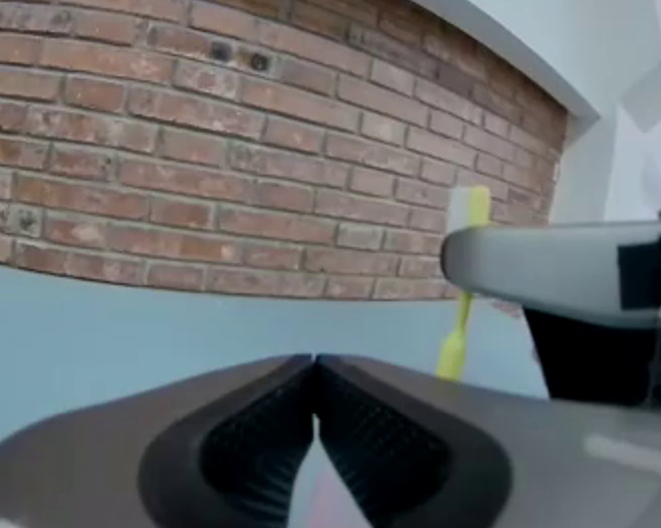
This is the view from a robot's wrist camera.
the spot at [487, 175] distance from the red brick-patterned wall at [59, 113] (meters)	0.95
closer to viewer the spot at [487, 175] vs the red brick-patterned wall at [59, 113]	red brick-patterned wall at [59, 113]
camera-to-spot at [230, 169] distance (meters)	0.48
